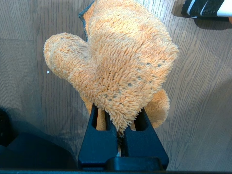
How much further from the camera does point 225,109 appear to be than point 185,63?
a. 17 mm b. 65 mm c. 41 mm d. 26 mm
b
Estimate the camera's range to point 206,73.
a. 432 mm b. 222 mm c. 114 mm
a
Estimate the distance from the camera to point 7,83.
a. 690 mm b. 415 mm
b
Estimate depth: point 15,48.
a. 259 mm b. 376 mm
b
I'm wondering how far point 15,48 is from point 225,109.
a. 1089 mm b. 605 mm
b
dist point 206,73 to point 3,164?
a. 1028 mm b. 731 mm c. 369 mm d. 519 mm
d
